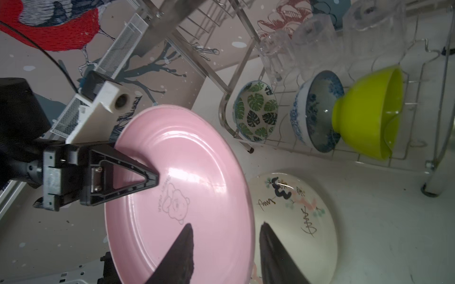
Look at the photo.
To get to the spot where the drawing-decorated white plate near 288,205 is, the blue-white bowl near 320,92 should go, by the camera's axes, 5 centimetres left, 20 centimetres down and 2 centimetres forward.
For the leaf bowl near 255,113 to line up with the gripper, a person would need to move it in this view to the left.
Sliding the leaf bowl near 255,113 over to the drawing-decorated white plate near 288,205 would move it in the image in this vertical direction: down.
